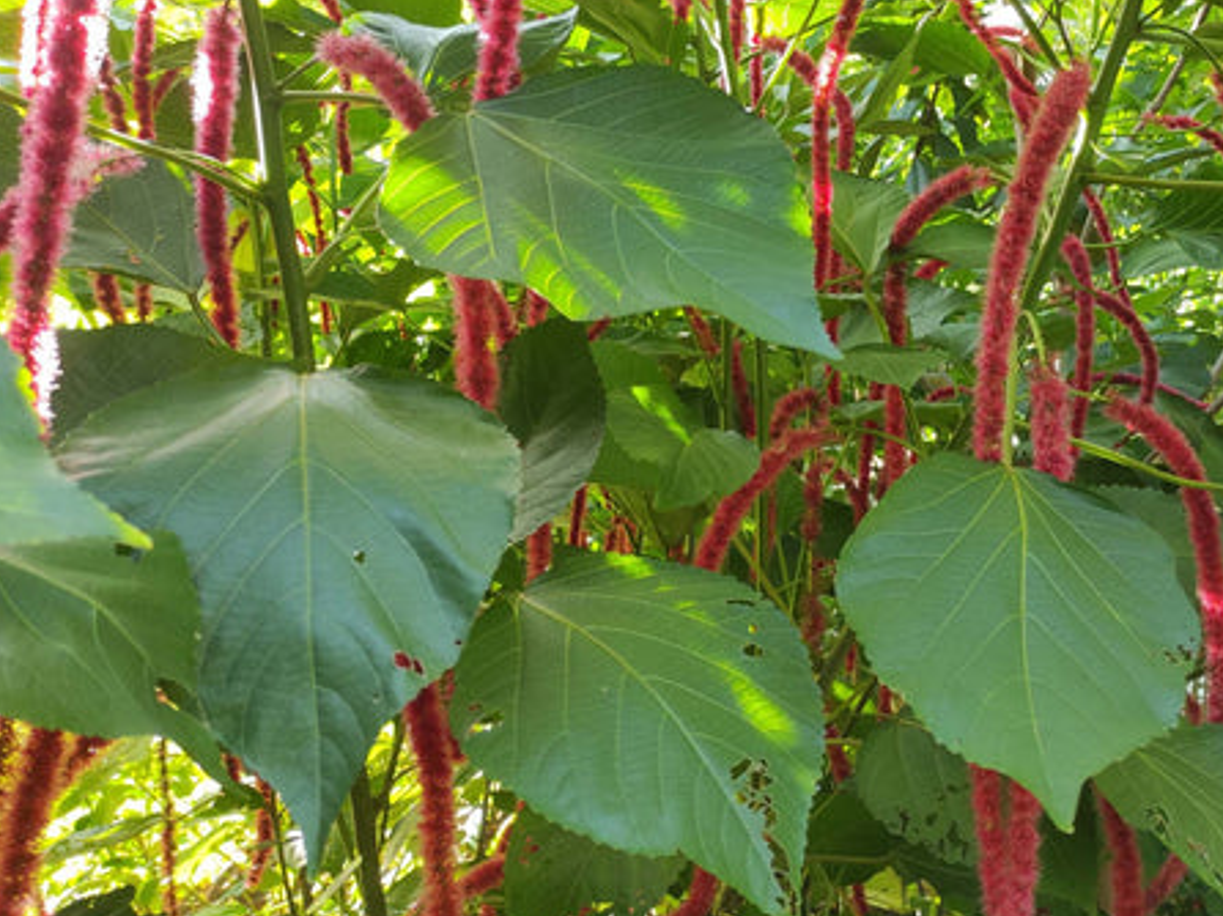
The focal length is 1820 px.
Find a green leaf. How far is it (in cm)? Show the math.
Location: (311, 547)
Endpoints: (256, 366), (355, 777)
Span in the image = √((355 − 256)² + (777 − 366)²) = 423 px
Real span ≈ 14.1 cm
Distance = focal length × real span / span in the image = 1820 × 14.1 / 423 = 60.7 cm
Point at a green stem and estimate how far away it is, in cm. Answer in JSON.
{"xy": [270, 127], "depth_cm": 71.7}
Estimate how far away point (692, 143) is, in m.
0.714
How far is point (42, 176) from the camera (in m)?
0.580
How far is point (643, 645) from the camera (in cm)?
71.4
